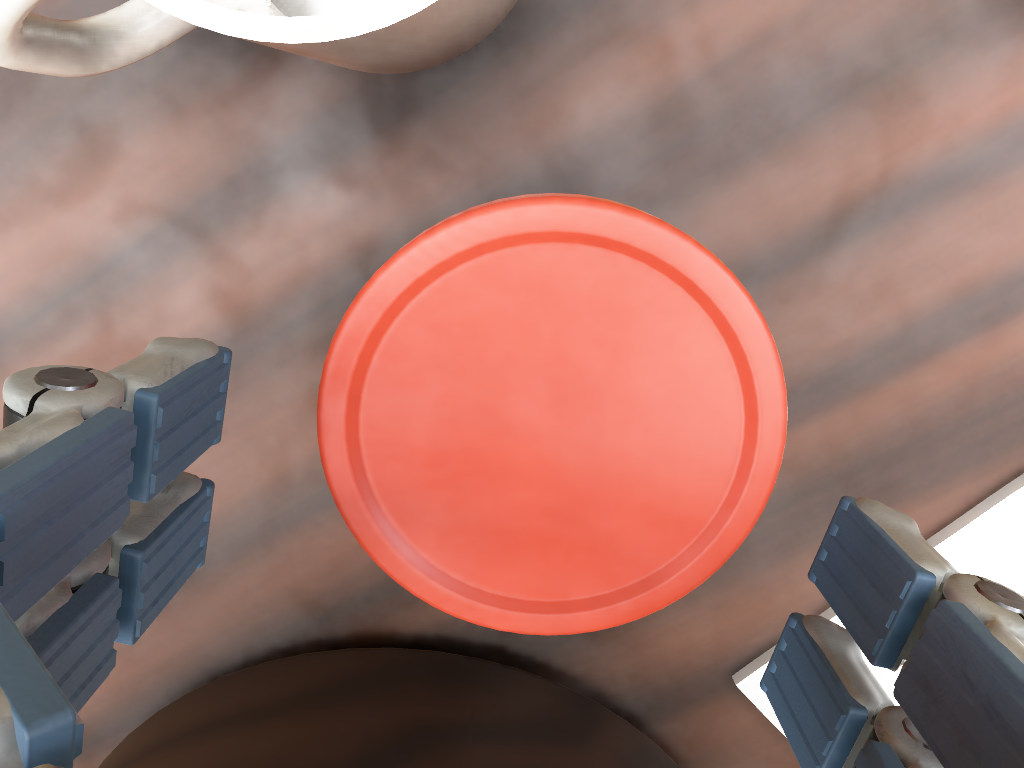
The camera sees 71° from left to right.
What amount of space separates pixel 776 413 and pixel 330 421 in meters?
0.073

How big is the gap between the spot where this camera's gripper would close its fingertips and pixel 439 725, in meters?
0.086

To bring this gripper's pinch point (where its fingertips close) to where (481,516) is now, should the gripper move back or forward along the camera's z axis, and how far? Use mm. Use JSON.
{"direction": "back", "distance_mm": 20}

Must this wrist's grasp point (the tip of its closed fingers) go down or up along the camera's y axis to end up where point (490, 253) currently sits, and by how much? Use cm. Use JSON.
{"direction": "up", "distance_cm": 4.9}

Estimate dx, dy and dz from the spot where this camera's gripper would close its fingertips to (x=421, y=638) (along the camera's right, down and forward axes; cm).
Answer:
(-3.1, 5.6, 9.4)

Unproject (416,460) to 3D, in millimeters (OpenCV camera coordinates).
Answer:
(-16, 13, 123)

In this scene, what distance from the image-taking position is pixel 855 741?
127mm

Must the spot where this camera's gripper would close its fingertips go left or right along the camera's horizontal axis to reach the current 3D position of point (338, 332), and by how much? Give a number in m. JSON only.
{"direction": "left", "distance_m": 0.028}

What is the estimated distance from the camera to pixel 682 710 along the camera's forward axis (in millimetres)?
248

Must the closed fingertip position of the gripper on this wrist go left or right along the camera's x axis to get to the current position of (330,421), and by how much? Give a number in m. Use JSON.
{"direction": "left", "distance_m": 0.031}

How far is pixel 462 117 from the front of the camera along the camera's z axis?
7.44 inches

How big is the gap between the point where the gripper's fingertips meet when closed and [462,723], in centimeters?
8.7

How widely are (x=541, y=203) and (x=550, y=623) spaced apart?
0.074m

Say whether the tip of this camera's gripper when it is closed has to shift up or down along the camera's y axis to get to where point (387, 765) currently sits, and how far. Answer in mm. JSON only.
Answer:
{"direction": "down", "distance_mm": 68}

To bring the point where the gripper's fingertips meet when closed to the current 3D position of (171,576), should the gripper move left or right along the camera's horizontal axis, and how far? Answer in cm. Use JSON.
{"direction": "left", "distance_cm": 6.3}

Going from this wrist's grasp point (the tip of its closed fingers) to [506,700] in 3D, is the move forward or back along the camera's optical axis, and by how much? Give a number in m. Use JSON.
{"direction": "forward", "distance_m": 0.069}

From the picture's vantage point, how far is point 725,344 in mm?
116

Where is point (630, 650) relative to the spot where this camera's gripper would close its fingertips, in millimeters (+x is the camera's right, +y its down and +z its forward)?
(39, 60, 94)

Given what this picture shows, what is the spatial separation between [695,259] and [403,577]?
7.4 centimetres

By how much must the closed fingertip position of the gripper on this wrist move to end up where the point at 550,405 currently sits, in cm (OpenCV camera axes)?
(0.6, -2.6, -2.7)
